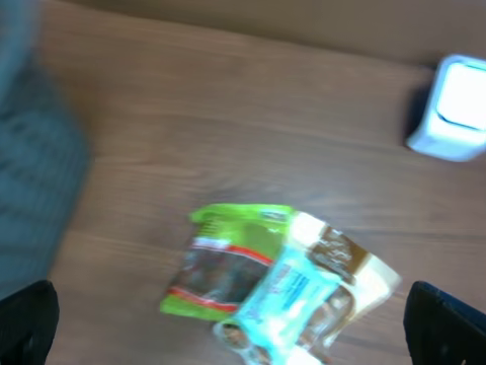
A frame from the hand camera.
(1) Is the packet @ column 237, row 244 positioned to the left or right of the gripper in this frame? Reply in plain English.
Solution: Right, as far as I can tell.
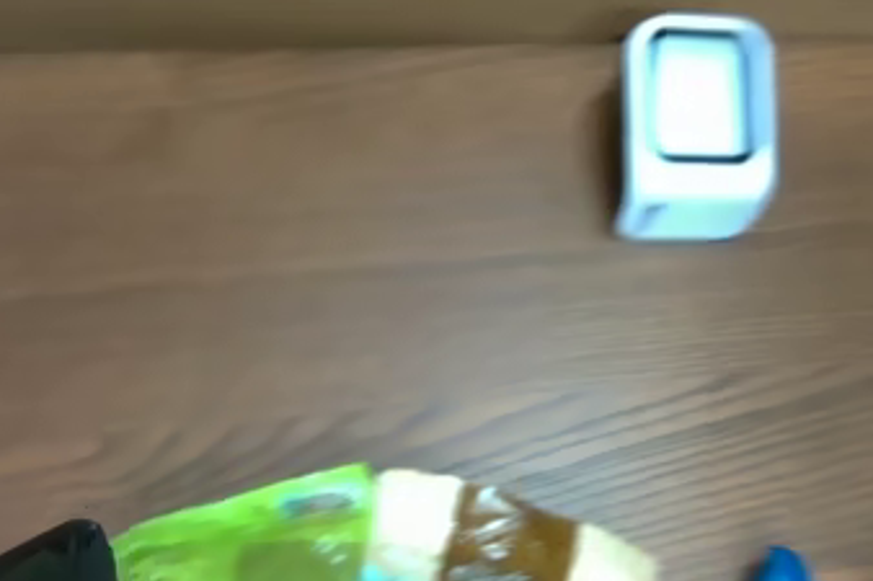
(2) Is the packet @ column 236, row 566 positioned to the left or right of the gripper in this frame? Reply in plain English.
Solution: Left, as far as I can tell.
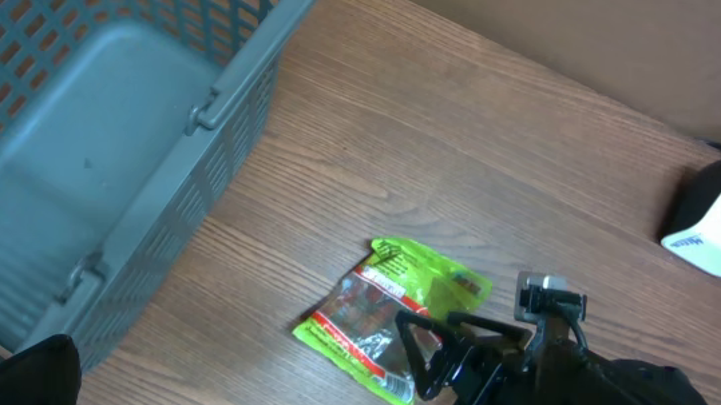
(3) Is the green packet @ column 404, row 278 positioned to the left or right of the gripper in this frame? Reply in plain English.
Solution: Right, as far as I can tell.
